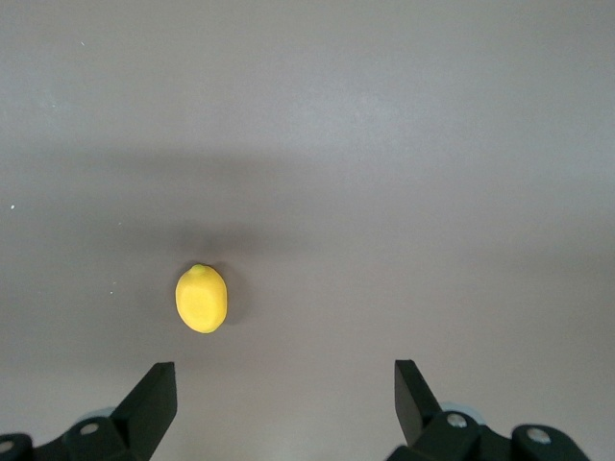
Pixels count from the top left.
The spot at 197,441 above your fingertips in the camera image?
no
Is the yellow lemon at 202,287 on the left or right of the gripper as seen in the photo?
left
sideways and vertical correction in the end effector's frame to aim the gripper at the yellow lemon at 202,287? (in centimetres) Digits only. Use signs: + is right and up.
(-11.7, -4.0)
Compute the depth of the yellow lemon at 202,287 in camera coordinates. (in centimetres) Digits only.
44.9
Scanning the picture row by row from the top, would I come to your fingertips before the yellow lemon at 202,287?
no
